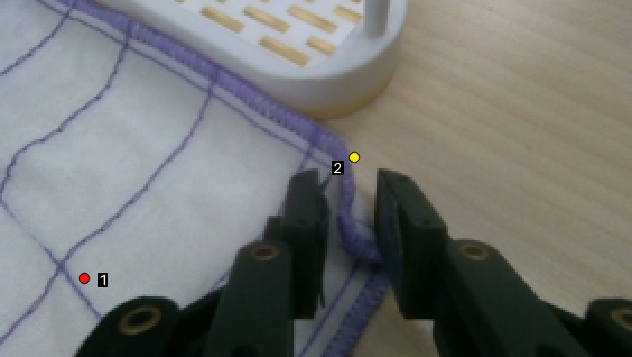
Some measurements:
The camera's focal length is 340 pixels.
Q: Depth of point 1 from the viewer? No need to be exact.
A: 0.12m
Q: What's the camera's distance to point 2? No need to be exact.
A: 0.12m
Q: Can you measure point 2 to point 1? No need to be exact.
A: 0.10m
